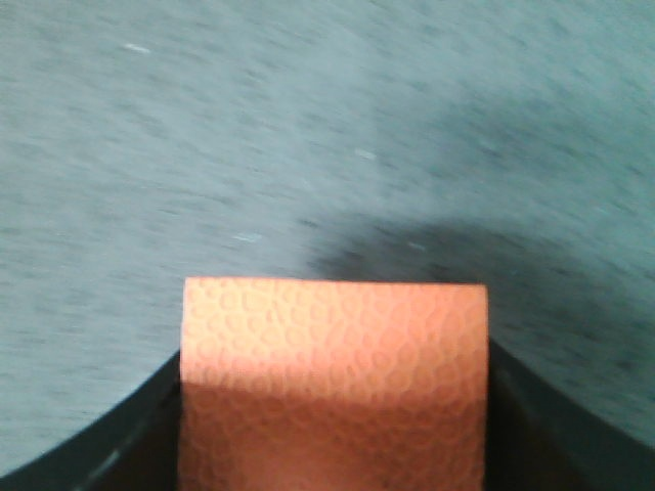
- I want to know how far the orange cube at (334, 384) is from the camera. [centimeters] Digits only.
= 8.8
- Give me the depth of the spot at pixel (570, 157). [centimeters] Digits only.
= 17.6
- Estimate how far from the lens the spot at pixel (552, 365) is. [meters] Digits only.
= 0.165
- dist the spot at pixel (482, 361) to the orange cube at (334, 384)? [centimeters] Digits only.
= 2.7
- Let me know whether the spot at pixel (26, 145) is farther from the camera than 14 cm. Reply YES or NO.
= YES
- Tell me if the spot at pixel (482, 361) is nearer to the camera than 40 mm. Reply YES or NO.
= NO
